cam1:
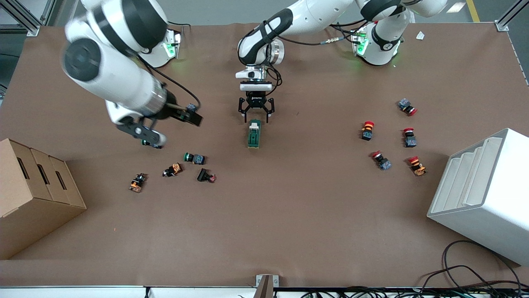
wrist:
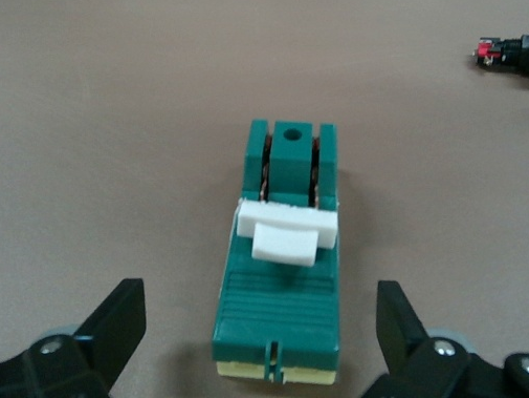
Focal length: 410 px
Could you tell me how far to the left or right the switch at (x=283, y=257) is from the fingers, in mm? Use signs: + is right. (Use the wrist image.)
9
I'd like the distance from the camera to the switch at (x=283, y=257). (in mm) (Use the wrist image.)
144
